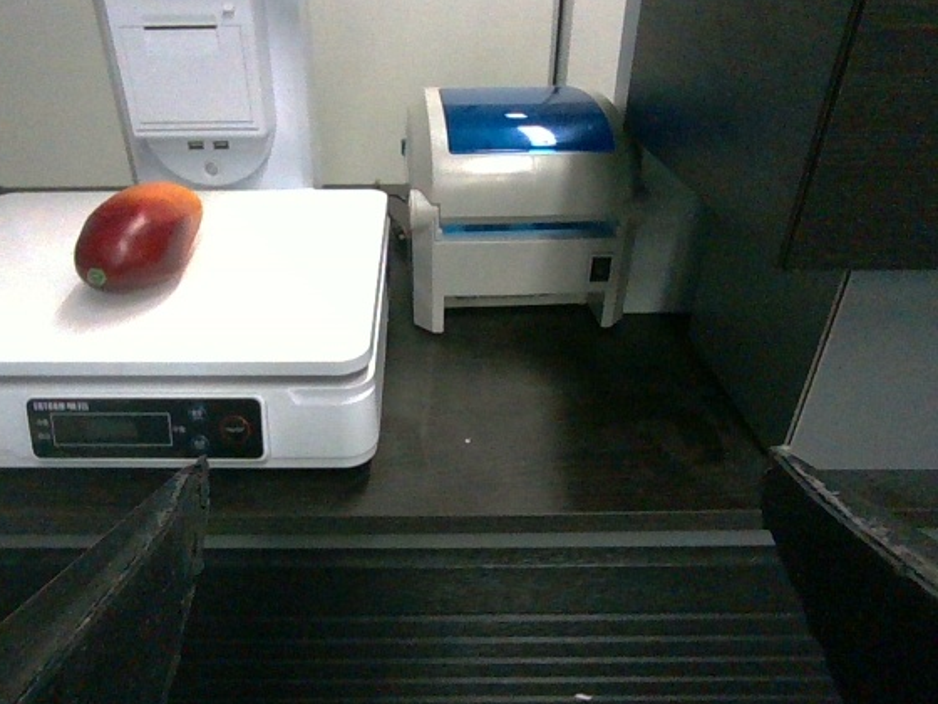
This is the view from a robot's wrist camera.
Prompt: The mango: how wide (centimetres)? Roughly is fine.
Response: 7

